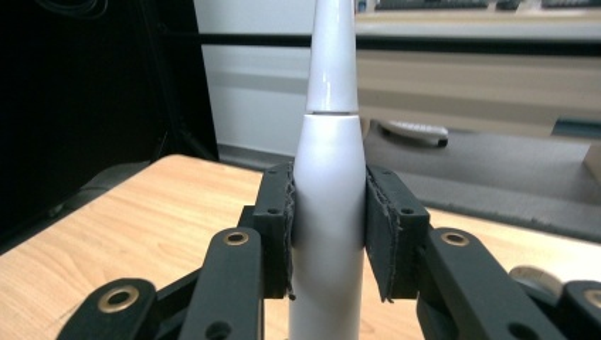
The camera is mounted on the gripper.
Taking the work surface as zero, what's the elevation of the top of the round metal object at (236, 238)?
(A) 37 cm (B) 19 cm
B
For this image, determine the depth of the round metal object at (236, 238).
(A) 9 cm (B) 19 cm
A
